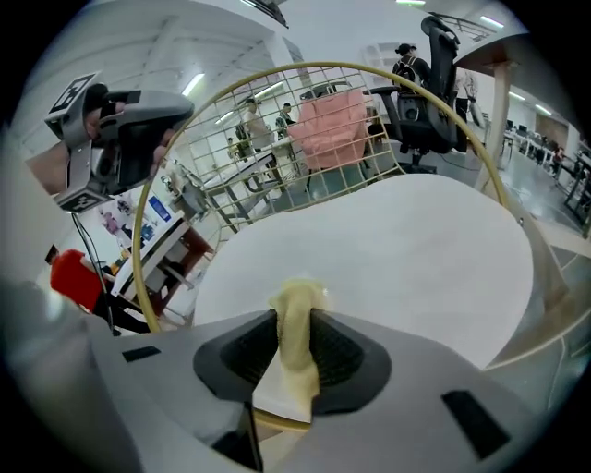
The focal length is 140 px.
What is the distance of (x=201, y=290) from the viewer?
0.537 ft

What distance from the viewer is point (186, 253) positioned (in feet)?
3.22

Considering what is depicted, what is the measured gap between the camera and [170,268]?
2.389 feet

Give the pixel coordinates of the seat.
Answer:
(396, 248)

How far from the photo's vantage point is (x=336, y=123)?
3.631 ft

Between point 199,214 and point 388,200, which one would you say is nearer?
point 388,200

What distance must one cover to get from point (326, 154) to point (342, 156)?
129 mm

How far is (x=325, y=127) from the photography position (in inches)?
45.67

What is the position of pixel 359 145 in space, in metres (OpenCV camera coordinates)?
(0.482, -0.713, 0.885)

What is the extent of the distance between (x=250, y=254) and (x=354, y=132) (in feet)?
3.60

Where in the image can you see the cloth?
(298, 323)

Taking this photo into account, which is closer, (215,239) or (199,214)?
(215,239)

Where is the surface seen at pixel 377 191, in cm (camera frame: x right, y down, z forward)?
(13.4, -7.8, 20.5)

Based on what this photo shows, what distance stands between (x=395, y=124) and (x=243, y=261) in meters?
1.03

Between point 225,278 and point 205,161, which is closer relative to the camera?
point 225,278

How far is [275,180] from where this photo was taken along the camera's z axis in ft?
5.05

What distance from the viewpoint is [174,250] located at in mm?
881

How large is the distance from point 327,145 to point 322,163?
166mm

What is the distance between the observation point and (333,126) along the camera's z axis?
3.703 ft
